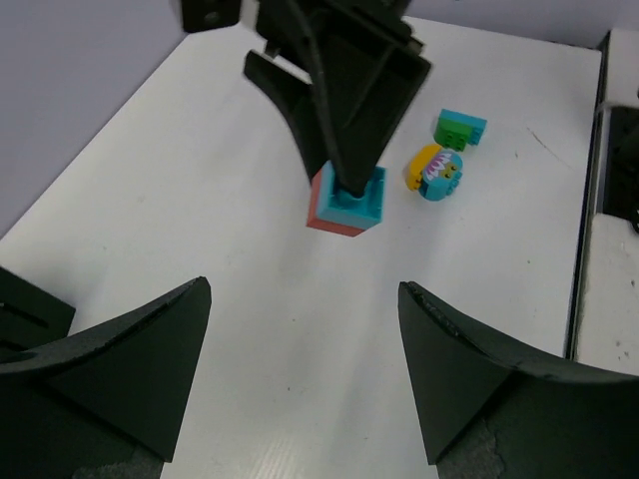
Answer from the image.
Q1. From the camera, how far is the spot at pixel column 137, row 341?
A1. around 9.3 cm

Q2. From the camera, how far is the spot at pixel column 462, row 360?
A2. around 8.6 cm

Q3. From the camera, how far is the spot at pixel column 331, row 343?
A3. around 42.7 cm

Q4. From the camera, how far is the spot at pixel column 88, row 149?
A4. around 59.4 cm

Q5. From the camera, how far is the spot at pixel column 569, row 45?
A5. around 64.8 cm

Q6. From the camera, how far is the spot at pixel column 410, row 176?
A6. around 50.2 cm

